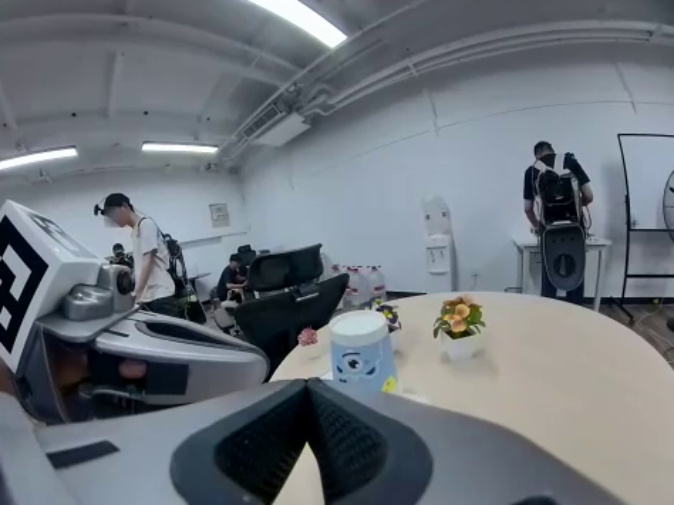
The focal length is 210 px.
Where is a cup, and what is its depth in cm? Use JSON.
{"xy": [361, 349], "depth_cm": 16.8}
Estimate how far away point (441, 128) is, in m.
2.025
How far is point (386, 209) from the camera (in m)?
2.758
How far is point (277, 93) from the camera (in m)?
2.206
